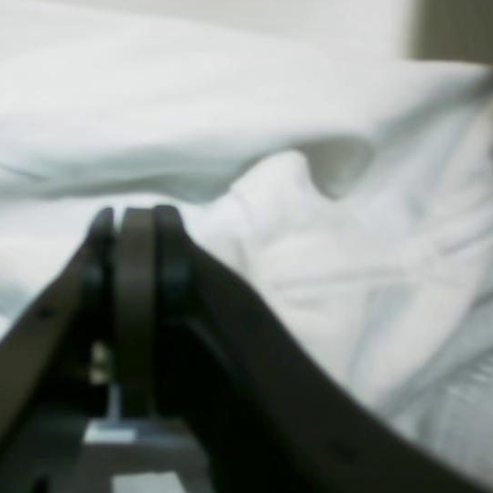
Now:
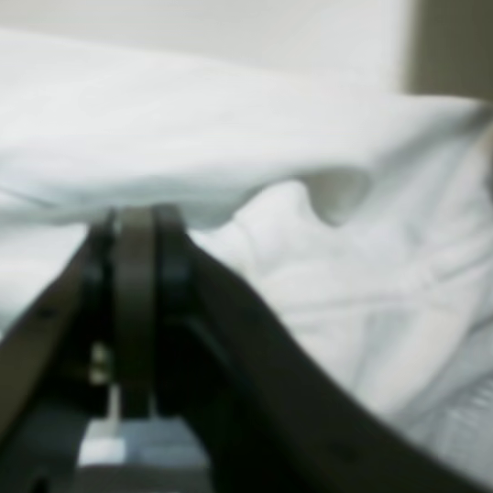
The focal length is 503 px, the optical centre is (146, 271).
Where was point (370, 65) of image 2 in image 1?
[374, 31]
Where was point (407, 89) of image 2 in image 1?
[412, 53]
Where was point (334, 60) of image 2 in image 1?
[337, 27]
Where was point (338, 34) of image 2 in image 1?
out of view
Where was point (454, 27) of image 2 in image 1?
out of view
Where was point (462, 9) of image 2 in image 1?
out of view
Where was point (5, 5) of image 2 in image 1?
out of view
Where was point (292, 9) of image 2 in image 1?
out of view
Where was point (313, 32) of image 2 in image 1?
out of view
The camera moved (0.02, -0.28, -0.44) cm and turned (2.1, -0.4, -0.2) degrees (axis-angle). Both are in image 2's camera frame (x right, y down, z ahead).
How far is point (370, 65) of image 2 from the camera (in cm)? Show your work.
Same point in image 1: (374, 31)
Lens distortion: small
Without the rotation = (374, 31) rotated by (-2.1, 0.4, 0.2) degrees = (375, 53)
Parallax in y = 53 - 65 = -12 px
Pixels from centre = 53 - 271 = -218 px
Depth = (focal length · move down - pixels from centre · move ahead) / parallax = (503 · (-0.28) - (-218) · (-0.44)) / (-12) = (-140.84 - 95.92) / (-12) = -236.76 / (-12) = 19.7 cm
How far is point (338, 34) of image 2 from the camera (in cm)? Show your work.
Same point in image 1: out of view, so can't triangulate
Depth ≈ 19.1 cm
